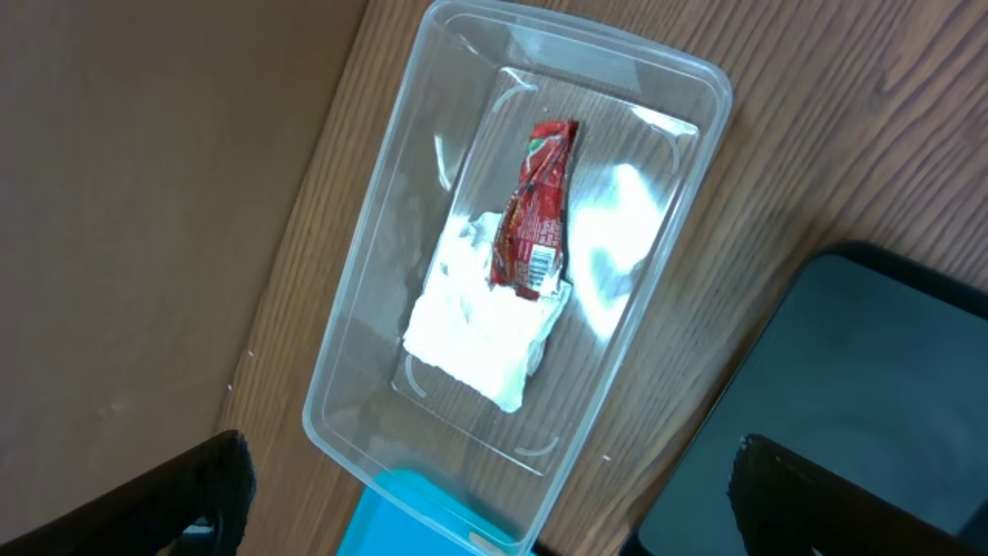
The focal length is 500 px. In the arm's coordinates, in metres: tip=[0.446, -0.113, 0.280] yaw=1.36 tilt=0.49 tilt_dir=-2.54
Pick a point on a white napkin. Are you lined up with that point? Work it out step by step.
White napkin: at (479, 329)
Spot straight below the gripper: (636, 290)
Offset right in the picture ≈ -0.114 m
Offset up in the picture ≈ -0.034 m
Picture right, in the arm's axes = (cos(yaw), sin(yaw)) = (cos(1.36), sin(1.36)) = (0.209, 0.978)
Picture up, in the arm's axes = (-sin(yaw), cos(yaw)) = (-0.978, 0.209)
Move = offset right * picture right + offset up * picture up = -0.114 * (0.209, 0.978) + (-0.034) * (-0.978, 0.209) = (0.009, -0.119) m
Target = tip + move = (0.446, -0.113) + (0.009, -0.119) = (0.455, -0.232) m
Length of the move = sqrt(0.009^2 + (-0.119)^2) = 0.119 m
Lined up (within 0.02 m)? 0.119 >= 0.02, so no
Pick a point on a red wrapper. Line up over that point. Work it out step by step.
Red wrapper: at (527, 261)
Spot straight below the gripper: (636, 290)
Offset right in the picture ≈ -0.073 m
Offset up in the picture ≈ 0.020 m
Picture right, in the arm's axes = (cos(yaw), sin(yaw)) = (cos(1.36), sin(1.36)) = (0.209, 0.978)
Picture up, in the arm's axes = (-sin(yaw), cos(yaw)) = (-0.978, 0.209)
Move = offset right * picture right + offset up * picture up = -0.073 * (0.209, 0.978) + 0.020 * (-0.978, 0.209) = (-0.035, -0.067) m
Target = tip + move = (0.446, -0.113) + (-0.035, -0.067) = (0.411, -0.180) m
Length of the move = sqrt((-0.035)^2 + (-0.067)^2) = 0.076 m
Lined up already (within 0.02 m)? 0.076 >= 0.02, so no
